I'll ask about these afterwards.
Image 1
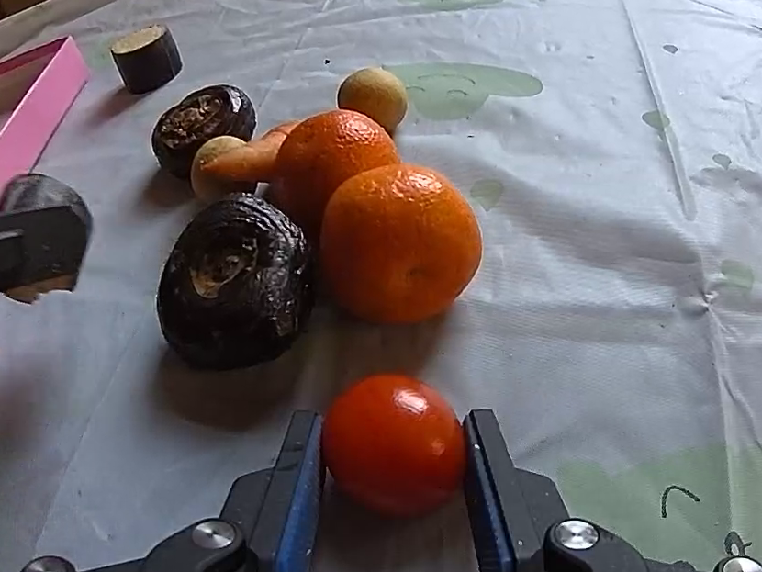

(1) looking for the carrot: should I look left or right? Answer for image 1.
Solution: left
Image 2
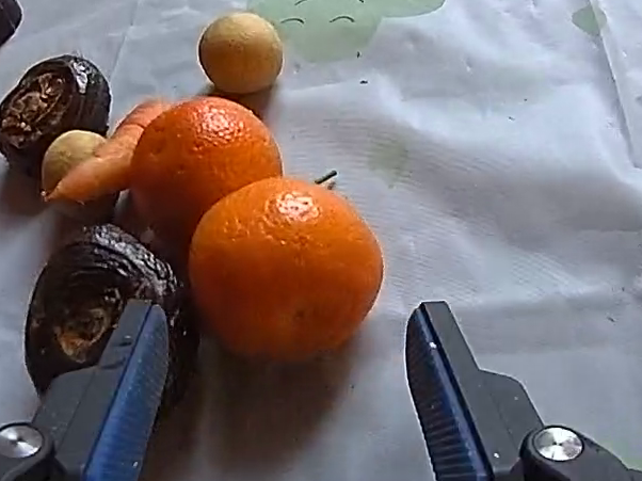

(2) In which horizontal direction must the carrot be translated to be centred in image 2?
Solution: right
